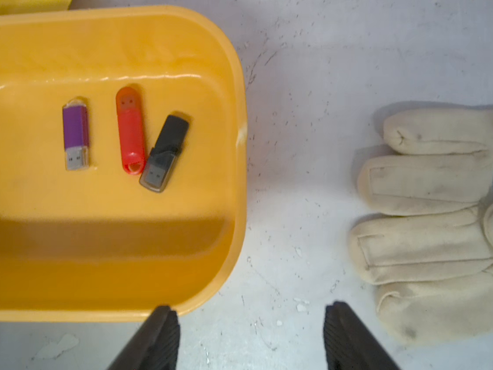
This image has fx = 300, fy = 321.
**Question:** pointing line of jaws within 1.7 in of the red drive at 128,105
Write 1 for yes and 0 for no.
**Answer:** 0

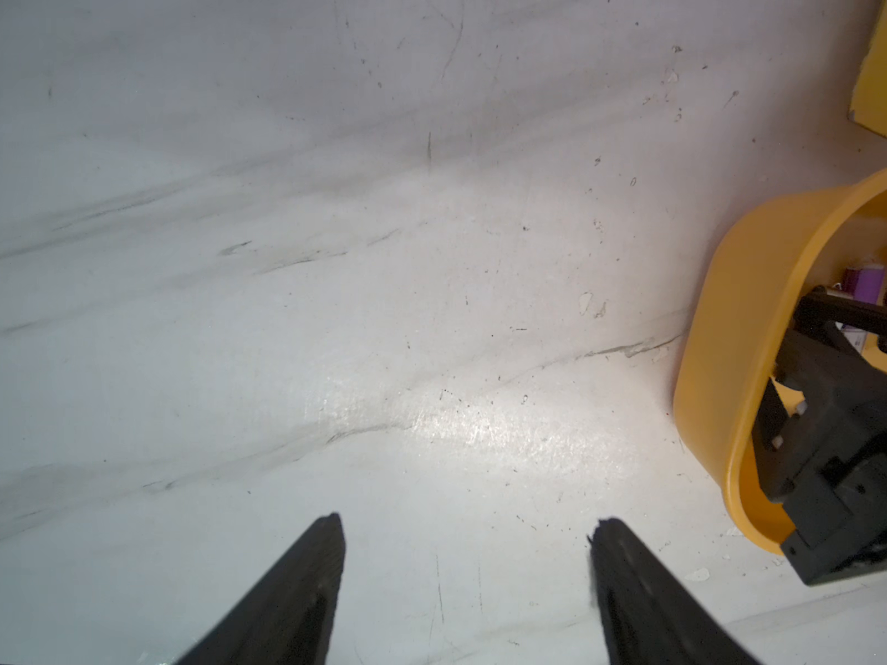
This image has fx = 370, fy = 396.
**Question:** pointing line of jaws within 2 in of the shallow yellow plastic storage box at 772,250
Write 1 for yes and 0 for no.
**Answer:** 0

